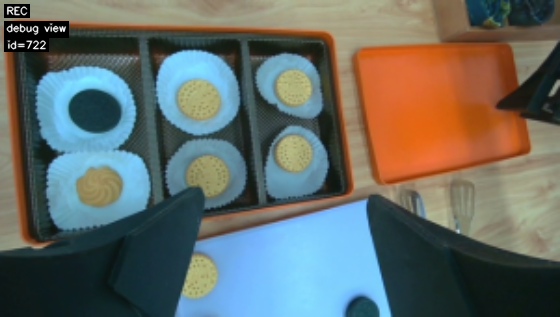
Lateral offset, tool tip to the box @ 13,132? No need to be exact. Left by 0.23 metres.
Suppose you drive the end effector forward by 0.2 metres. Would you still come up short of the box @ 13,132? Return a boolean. False
